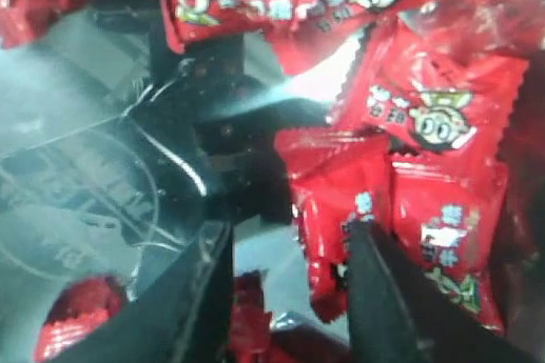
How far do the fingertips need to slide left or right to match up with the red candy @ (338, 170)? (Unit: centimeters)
right: 1.0 cm
